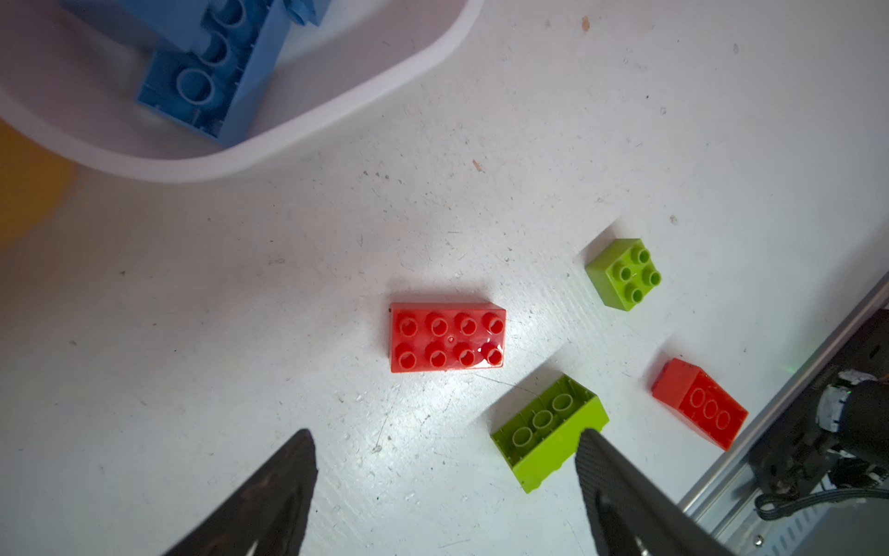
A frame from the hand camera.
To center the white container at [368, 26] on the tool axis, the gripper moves 3.8 cm left and 12.2 cm up.
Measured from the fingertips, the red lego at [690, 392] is 20.8 cm away.
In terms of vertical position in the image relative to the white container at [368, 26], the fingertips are further down.
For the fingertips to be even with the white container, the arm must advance 13.5 cm.
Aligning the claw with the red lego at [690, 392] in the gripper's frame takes 16.9 cm right and 7.7 cm down.
